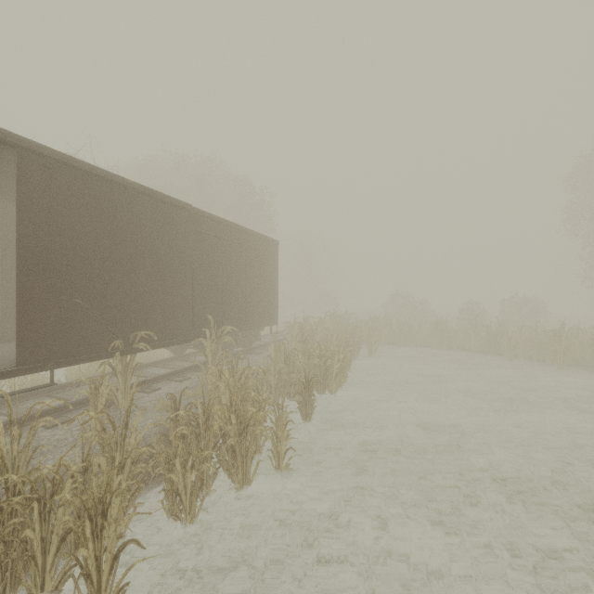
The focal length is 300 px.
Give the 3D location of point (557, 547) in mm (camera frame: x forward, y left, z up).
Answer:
(4027, -3530, -3392)

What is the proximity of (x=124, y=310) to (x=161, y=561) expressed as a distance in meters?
4.37

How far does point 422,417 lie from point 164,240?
8.22 meters

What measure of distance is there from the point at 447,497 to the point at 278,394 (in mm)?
4623

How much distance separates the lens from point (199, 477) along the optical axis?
13.6 feet

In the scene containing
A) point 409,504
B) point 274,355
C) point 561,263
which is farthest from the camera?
point 561,263

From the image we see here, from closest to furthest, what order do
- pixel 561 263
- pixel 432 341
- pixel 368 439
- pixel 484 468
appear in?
pixel 484 468
pixel 368 439
pixel 432 341
pixel 561 263

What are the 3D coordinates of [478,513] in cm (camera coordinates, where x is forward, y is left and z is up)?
(464, -284, -339)

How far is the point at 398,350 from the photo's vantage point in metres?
17.3

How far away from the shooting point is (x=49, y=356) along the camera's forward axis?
4965mm

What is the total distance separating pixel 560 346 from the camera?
1234 cm

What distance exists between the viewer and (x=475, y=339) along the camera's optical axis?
1666cm

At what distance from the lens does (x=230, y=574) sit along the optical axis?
3637mm

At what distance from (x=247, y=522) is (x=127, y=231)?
5847 mm

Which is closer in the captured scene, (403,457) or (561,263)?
(403,457)

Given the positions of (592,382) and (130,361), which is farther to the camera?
(592,382)

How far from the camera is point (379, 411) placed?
855 cm

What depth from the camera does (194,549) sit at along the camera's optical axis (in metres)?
3.97

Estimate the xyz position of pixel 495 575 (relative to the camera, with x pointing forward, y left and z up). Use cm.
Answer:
(362, -242, -340)

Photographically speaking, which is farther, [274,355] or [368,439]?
[274,355]

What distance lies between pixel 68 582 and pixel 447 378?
12.0 meters

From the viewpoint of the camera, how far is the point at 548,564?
3.77m

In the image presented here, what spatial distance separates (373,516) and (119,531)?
139 inches
